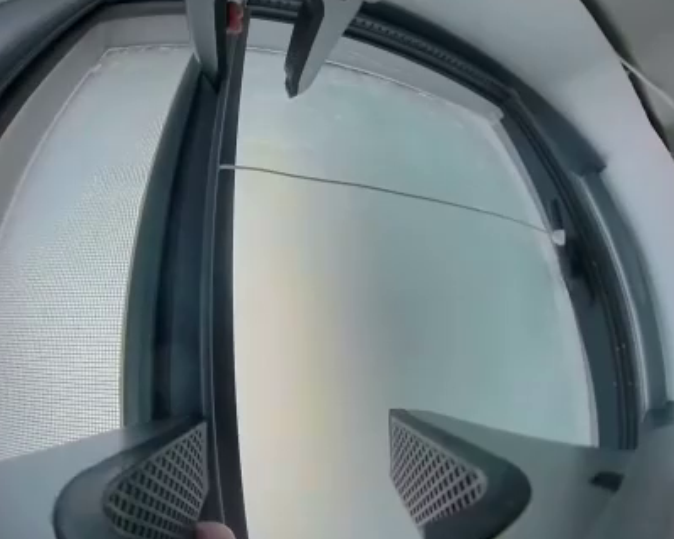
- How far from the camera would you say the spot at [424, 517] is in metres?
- Looks like 0.064 meters.
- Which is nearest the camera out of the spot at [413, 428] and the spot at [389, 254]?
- The spot at [413, 428] is the nearer one.
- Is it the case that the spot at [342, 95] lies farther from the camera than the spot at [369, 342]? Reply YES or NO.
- YES
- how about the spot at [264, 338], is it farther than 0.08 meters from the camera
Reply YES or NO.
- YES
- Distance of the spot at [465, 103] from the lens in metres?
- Its depth is about 0.481 meters.
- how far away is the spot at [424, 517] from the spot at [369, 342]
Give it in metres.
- I get 0.149 meters.
